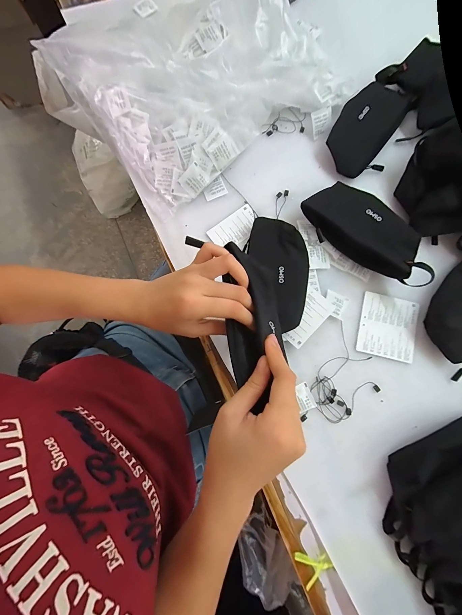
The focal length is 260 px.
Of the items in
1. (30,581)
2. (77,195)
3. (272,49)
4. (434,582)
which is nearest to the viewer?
(30,581)

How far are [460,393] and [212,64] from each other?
618 mm

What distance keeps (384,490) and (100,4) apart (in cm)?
105.8

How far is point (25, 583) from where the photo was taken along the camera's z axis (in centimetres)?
16.0

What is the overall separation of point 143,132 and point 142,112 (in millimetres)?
28

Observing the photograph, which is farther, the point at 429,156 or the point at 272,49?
the point at 272,49

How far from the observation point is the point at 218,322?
0.892 feet

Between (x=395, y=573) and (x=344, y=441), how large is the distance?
0.176m

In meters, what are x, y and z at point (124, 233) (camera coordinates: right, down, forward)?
(-0.528, -0.364, 1.266)

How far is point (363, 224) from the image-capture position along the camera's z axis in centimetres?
40.5

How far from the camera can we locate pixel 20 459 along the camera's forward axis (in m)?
0.187

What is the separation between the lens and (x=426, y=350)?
1.344 ft

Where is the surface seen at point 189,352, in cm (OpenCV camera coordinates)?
(-9.9, 10.8, 60.8)

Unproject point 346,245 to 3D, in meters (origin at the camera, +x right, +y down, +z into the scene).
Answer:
(0.189, -0.102, 0.419)

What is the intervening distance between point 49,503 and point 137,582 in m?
0.091

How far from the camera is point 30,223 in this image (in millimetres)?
1335

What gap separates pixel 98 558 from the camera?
188 millimetres

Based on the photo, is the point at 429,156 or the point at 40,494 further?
the point at 429,156

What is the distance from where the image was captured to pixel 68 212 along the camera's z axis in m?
1.222

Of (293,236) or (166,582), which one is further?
(293,236)

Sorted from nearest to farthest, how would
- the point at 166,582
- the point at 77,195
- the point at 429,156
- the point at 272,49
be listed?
the point at 166,582
the point at 429,156
the point at 272,49
the point at 77,195

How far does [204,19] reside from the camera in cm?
48.7

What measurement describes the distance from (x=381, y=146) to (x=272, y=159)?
196 millimetres
